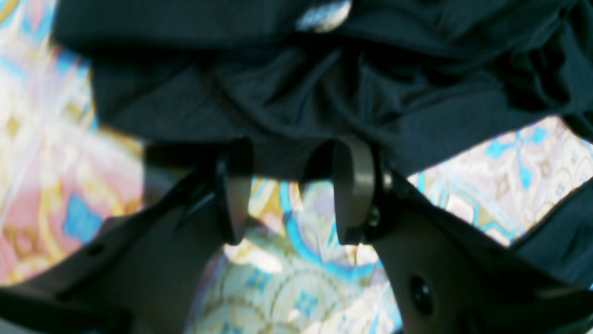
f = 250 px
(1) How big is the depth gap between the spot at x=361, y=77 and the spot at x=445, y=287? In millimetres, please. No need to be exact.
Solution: roughly 61 millimeters
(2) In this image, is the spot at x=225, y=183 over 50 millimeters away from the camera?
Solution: yes
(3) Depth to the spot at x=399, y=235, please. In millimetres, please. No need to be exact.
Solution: roughly 79 millimeters
